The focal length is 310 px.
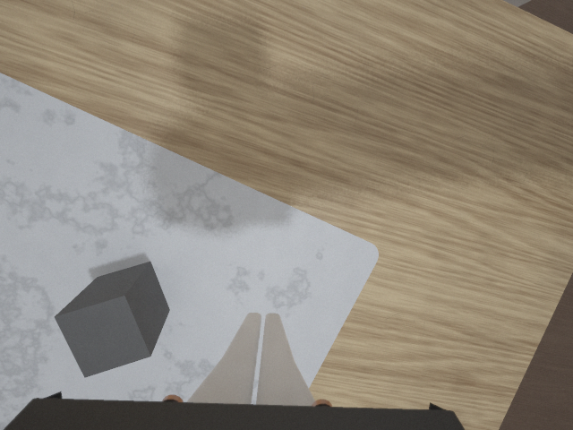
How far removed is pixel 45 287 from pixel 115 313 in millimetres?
101

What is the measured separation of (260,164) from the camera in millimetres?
268

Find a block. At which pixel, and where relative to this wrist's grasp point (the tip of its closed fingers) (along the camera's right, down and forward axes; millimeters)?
(115, 319), offset (-105, 25, 75)

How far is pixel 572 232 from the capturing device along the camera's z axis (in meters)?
0.332

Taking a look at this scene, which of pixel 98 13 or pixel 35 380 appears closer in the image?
pixel 98 13

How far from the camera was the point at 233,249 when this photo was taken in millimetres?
279

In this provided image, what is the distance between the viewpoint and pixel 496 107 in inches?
11.40

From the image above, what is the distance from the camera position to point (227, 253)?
280 mm

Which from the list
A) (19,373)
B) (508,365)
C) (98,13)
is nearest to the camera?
(98,13)

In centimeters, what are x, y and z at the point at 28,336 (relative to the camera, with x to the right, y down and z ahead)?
(-22.0, 10.3, 26.8)

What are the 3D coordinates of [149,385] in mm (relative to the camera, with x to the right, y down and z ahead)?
(-129, 160, 295)

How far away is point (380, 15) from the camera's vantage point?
0.844ft

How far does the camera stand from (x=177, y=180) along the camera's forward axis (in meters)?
0.260

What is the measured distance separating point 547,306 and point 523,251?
3.12 inches

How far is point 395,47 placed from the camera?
265mm

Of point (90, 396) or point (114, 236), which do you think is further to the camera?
point (90, 396)

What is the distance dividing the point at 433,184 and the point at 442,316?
141 millimetres

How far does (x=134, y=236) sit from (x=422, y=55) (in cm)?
28.8
